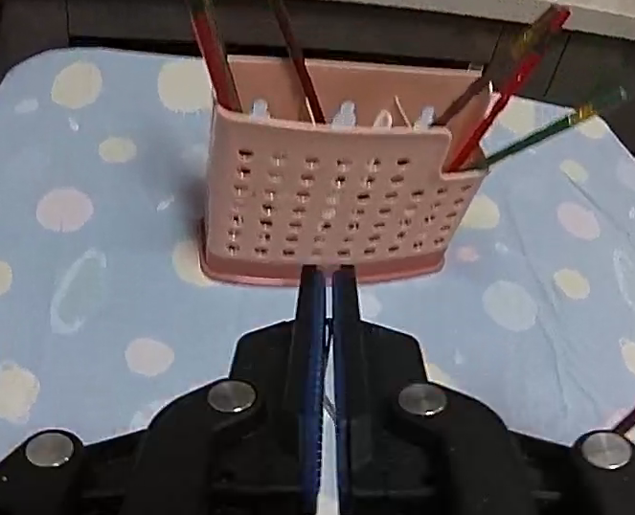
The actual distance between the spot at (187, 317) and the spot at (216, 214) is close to 73 millimeters.
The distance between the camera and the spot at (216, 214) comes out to 369 millimeters.
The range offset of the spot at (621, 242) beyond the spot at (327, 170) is 172 millimeters.
